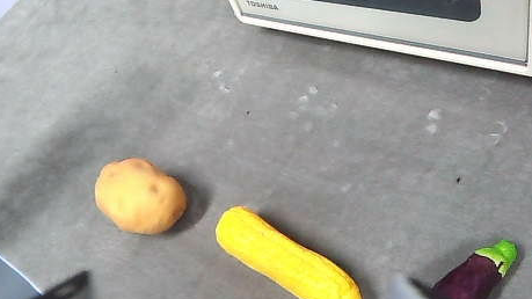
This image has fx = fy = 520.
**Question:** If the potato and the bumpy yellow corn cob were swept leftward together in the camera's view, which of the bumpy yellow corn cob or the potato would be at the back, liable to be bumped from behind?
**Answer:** the bumpy yellow corn cob

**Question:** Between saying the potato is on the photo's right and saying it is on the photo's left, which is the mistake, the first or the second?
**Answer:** the first

